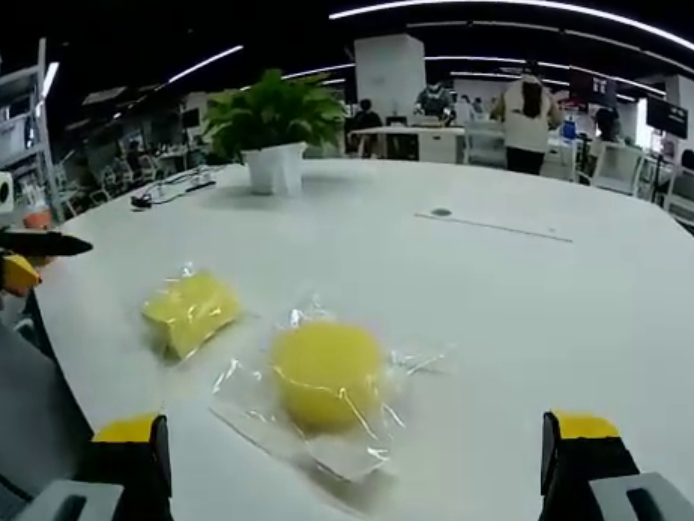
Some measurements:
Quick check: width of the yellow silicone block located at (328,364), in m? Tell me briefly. Best guess: 0.071 m.
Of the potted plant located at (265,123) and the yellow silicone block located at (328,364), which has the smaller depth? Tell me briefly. Closer: the yellow silicone block
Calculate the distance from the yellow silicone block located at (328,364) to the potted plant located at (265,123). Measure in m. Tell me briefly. Around 0.672 m, point to point.
